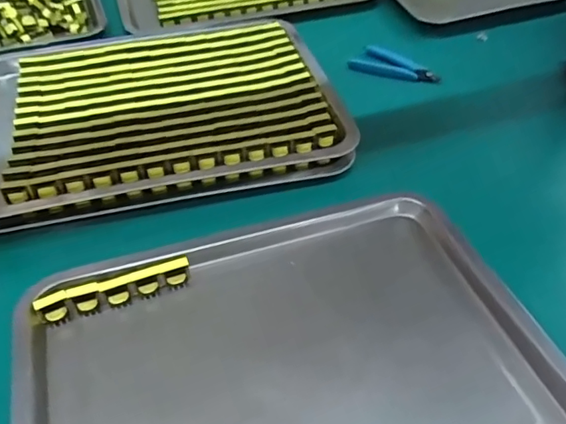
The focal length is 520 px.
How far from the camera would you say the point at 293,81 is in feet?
1.97

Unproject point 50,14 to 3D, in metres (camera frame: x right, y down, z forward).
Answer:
(-0.327, -0.278, 0.750)

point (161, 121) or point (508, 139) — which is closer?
point (161, 121)

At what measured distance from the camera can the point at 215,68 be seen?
61.7 cm

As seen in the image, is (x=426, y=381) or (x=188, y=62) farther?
(x=188, y=62)

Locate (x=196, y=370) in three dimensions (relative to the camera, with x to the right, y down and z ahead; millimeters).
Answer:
(-66, 122, 392)

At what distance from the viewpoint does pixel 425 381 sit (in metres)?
0.38

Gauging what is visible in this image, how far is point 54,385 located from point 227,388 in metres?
0.13

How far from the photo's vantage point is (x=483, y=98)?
0.72 m

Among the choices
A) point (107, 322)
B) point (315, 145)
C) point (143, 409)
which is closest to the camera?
point (143, 409)

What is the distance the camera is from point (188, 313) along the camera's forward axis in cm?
43.2

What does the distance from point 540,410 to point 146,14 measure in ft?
2.36

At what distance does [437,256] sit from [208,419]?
9.48 inches

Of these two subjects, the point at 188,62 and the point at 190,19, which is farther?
the point at 190,19

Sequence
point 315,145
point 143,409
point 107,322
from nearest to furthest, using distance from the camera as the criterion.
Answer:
point 143,409, point 107,322, point 315,145

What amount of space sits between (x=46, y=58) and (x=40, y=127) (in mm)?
144

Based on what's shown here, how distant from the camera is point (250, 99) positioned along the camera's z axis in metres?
0.58

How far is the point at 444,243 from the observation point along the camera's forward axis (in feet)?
1.53

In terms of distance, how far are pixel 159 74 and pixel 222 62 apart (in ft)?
0.25

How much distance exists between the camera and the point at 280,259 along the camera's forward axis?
0.46 metres

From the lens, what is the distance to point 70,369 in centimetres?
39.1

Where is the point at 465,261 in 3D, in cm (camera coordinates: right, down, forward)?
(15.9, 4.4, 44.5)

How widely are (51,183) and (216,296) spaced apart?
0.19m
